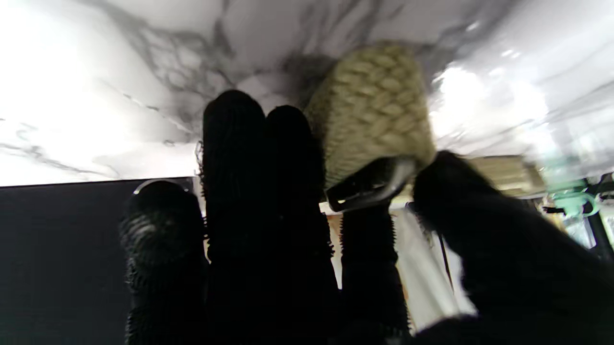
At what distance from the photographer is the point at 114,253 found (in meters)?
0.146

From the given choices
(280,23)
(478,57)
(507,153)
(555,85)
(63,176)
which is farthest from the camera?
(507,153)

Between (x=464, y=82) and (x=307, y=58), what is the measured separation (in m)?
0.067

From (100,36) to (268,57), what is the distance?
0.038 metres

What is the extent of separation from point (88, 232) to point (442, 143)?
22.6 centimetres

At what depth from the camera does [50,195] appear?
0.143 m

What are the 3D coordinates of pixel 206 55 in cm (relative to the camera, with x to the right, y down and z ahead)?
(-2.4, -3.1, 6.8)

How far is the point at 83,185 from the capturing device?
0.490 feet

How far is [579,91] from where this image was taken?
0.125 meters

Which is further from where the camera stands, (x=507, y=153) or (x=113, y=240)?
(x=507, y=153)

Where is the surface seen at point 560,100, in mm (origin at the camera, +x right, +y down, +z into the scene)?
(135, -39, 134)

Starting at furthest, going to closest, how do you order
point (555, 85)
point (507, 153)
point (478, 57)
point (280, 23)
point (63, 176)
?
point (507, 153), point (63, 176), point (555, 85), point (478, 57), point (280, 23)

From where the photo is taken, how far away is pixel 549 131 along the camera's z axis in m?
0.189

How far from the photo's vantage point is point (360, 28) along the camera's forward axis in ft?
0.218

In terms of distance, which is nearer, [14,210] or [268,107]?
[268,107]

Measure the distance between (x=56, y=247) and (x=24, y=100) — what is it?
0.102 m

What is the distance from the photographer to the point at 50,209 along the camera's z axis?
142mm

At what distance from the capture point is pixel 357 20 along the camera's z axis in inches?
2.51

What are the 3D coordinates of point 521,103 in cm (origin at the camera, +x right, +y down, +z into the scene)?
(11.1, -3.6, 13.0)

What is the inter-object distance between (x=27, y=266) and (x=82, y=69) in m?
0.132

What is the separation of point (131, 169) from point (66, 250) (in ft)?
0.183

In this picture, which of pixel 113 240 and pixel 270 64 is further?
pixel 113 240

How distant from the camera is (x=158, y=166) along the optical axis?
0.468 feet
